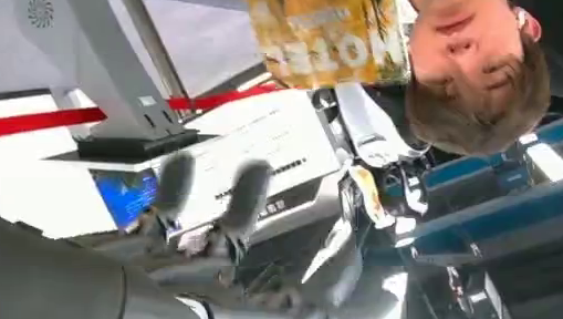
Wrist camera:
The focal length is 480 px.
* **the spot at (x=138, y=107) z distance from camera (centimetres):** 129.3
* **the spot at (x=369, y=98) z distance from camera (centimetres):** 195.5
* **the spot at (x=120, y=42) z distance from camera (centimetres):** 134.5
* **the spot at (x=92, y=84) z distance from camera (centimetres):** 129.9
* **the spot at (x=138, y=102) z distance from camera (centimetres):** 130.4
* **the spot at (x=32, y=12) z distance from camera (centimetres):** 130.7
